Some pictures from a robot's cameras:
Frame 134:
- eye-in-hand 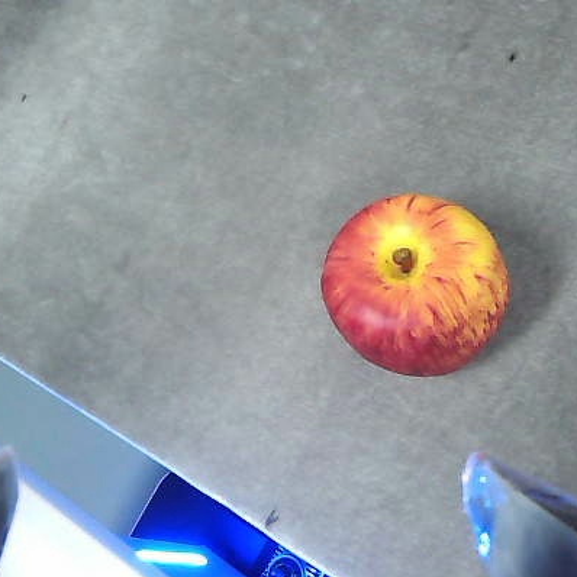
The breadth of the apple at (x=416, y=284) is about 7.2cm.
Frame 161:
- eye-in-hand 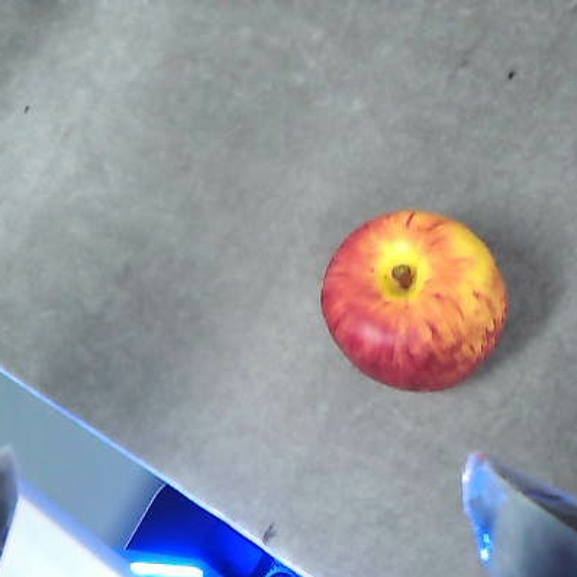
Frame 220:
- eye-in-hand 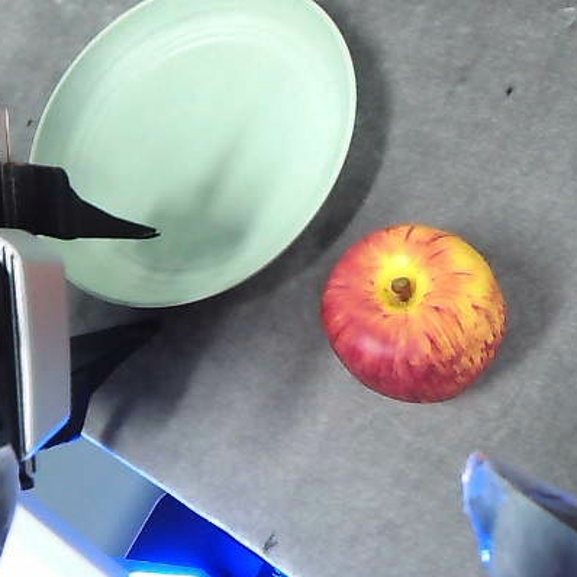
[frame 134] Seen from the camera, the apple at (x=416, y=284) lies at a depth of 24.5cm.
